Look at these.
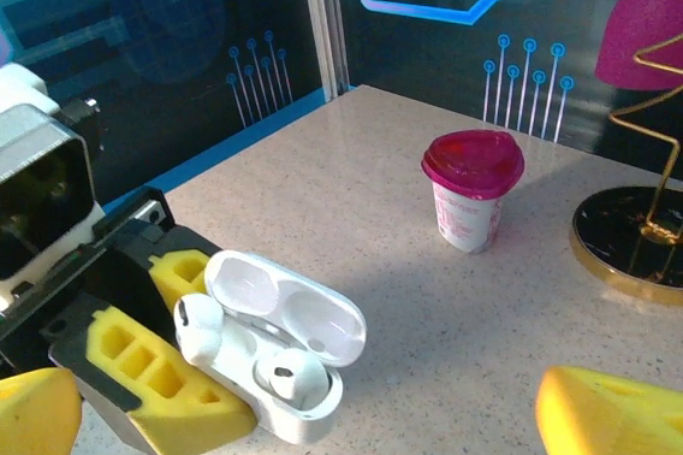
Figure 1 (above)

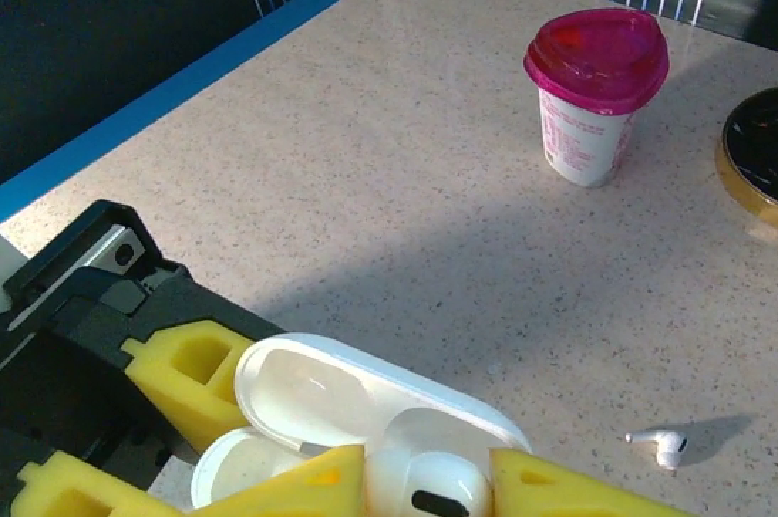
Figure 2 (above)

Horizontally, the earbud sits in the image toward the right.
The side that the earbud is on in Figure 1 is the left.
